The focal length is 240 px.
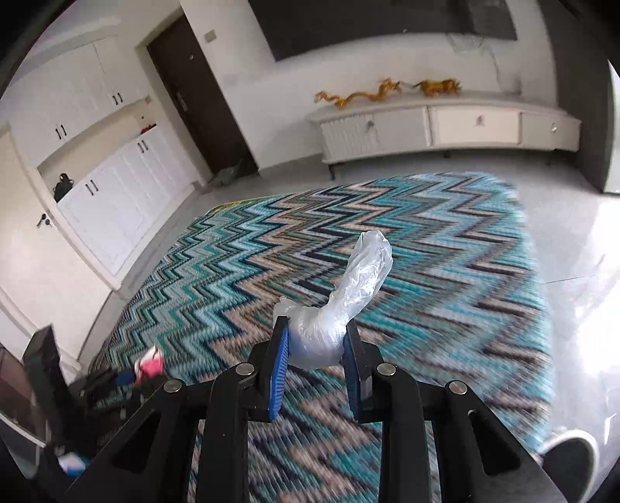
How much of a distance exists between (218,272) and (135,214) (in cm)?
204.0

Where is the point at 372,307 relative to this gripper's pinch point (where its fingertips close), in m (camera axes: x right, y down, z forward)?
(0.048, 0.002, 0.073)

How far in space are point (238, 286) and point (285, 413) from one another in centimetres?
16.5

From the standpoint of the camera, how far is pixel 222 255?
1.096 feet

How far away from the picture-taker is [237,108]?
4.412 feet

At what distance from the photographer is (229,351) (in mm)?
216

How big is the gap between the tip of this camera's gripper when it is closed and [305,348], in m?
0.02

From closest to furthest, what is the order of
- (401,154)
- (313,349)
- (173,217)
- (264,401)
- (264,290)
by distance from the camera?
(264,401) → (313,349) → (264,290) → (401,154) → (173,217)

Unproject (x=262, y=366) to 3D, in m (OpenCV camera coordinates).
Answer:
(-0.019, 0.038, 0.081)

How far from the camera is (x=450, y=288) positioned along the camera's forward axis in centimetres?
18.4

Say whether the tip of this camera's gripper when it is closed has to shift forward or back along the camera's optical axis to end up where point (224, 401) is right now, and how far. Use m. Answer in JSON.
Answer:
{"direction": "back", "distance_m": 0.068}

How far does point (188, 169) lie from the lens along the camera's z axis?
2.19 metres

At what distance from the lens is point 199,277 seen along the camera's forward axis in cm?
32.2

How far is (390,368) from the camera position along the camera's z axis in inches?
3.11

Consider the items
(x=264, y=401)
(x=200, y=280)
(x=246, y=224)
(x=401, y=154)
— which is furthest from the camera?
(x=401, y=154)

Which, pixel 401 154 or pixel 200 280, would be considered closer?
pixel 200 280

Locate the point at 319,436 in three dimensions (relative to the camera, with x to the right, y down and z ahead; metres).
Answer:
(0.003, 0.125, 0.139)

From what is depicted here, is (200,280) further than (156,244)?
No

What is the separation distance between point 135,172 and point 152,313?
6.822ft

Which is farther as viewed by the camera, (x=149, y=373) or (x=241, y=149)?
(x=241, y=149)

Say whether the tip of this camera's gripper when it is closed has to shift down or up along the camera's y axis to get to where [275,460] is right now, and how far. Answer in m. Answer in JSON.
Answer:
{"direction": "down", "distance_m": 0.111}

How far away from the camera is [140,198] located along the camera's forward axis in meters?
1.68

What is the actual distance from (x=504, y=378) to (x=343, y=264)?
187mm

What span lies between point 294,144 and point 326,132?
429 mm

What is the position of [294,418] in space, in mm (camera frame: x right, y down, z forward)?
(-16, 118, 154)

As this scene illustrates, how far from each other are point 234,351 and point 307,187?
4.195 feet

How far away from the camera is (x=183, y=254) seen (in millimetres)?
390
